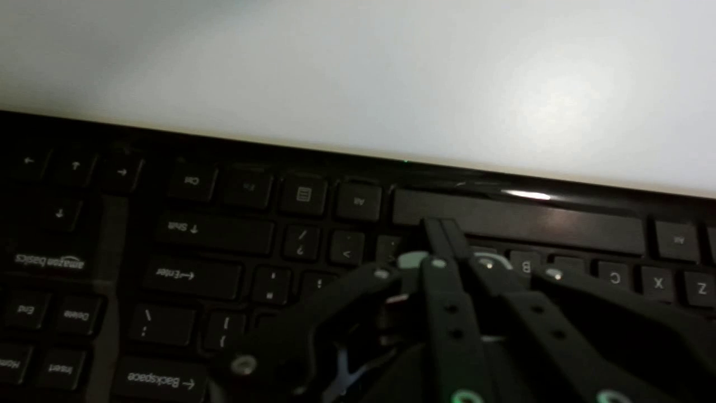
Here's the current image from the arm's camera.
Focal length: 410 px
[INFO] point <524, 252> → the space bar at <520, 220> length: 0.014 m
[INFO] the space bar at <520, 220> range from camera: 0.179 m
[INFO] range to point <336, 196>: 0.178 m
